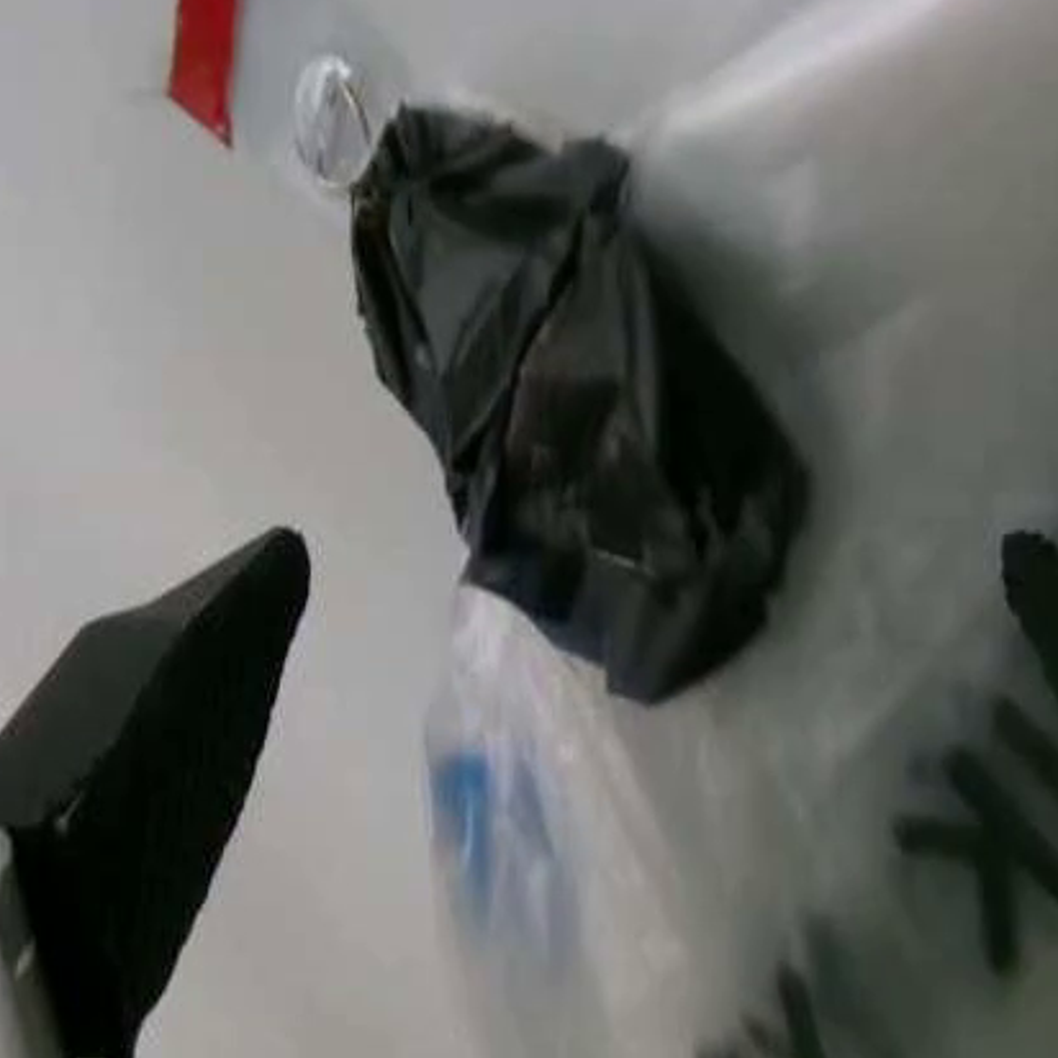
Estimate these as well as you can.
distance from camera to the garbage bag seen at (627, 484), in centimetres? 16.1cm
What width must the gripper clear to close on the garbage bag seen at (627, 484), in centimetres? 6.1cm
